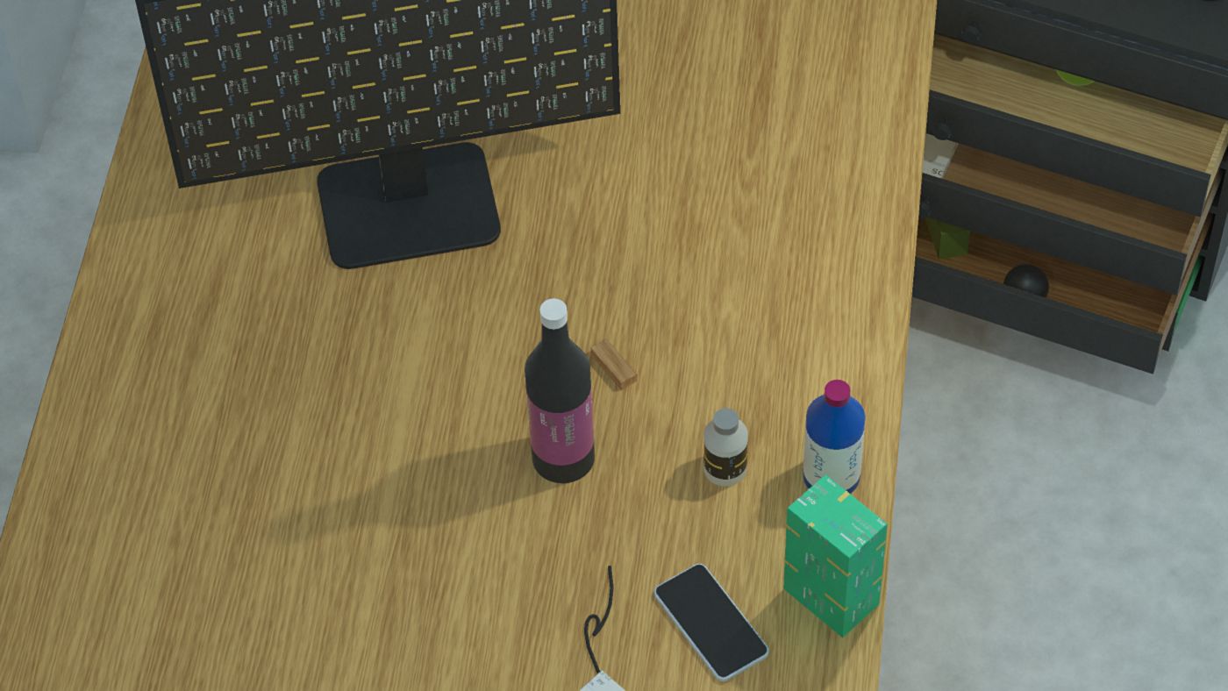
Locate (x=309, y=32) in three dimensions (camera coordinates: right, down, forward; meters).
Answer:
(-0.360, -0.369, 3.408)

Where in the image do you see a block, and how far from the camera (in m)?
[613, 364], 3.541 m

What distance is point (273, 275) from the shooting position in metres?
3.654

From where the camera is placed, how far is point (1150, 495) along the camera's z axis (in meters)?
4.192

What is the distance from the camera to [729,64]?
12.604 feet

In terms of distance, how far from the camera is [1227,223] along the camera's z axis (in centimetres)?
428.6

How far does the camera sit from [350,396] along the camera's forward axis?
11.623 ft

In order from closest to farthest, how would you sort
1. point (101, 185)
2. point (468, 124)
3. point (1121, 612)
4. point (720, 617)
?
1. point (720, 617)
2. point (468, 124)
3. point (1121, 612)
4. point (101, 185)

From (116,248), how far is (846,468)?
0.993 meters

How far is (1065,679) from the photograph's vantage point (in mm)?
4020

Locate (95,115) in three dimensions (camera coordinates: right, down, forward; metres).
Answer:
(-0.838, -0.372, 4.661)

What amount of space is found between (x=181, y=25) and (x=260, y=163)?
27.5 centimetres

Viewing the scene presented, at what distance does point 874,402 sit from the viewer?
352.0 cm

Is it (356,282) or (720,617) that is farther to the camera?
(356,282)

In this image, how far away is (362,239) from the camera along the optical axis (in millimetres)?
3672

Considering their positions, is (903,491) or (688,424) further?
(903,491)

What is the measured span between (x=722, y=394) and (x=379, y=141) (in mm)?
531

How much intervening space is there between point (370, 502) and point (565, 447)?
24.9cm
